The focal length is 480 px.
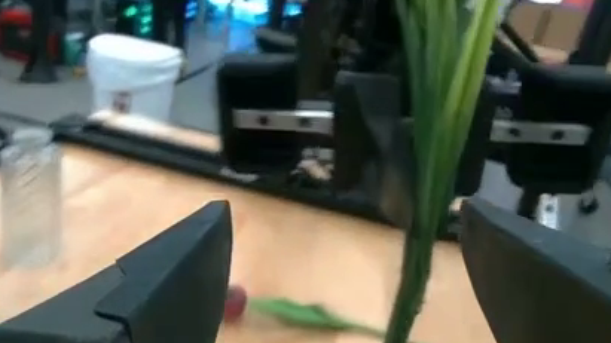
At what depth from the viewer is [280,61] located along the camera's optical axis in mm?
226

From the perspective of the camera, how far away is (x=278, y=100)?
0.239 m

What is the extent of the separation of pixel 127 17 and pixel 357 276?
4.227 m

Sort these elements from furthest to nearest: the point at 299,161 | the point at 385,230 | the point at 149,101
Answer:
the point at 149,101, the point at 385,230, the point at 299,161

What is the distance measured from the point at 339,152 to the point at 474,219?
0.436ft

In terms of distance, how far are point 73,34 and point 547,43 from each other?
3343mm

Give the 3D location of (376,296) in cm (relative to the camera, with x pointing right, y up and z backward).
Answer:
(8.2, -14.3, -56.1)

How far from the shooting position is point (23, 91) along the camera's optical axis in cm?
324.6

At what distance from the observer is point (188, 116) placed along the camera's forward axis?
10.277 ft

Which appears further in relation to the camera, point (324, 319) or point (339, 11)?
point (324, 319)

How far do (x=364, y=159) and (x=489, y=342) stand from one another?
1.299 ft

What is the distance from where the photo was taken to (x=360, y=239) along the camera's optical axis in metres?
0.671

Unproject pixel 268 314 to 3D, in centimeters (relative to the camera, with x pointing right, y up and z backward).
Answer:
(-3.8, -14.4, -49.4)

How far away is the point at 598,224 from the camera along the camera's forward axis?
2.779m

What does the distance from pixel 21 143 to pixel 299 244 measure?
13.39 inches

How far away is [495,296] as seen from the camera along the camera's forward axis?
92mm

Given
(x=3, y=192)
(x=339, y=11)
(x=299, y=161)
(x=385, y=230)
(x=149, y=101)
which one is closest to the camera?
(x=299, y=161)

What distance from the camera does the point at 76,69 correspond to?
3895mm

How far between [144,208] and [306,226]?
8.62 inches

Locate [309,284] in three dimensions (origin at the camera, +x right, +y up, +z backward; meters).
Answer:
(0.005, -0.128, -0.557)

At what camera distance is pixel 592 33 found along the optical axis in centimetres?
58.1

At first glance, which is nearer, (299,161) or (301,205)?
(299,161)

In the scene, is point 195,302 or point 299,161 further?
point 299,161
